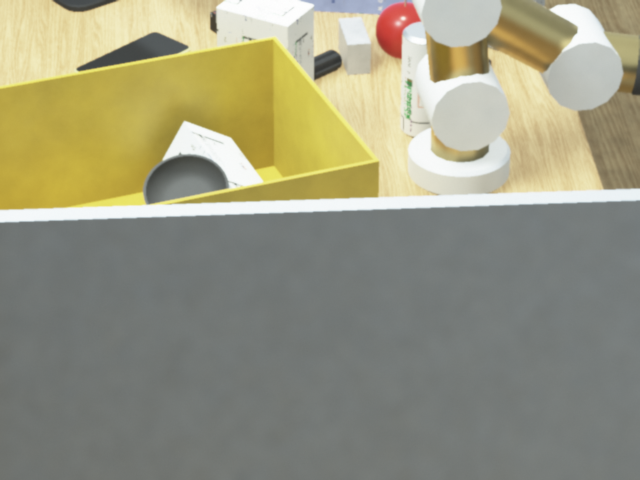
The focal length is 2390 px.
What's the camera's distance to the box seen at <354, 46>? roughly 9.7 feet
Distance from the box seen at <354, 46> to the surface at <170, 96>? roughly 1.2 feet
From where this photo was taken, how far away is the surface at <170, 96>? roughly 8.8 feet
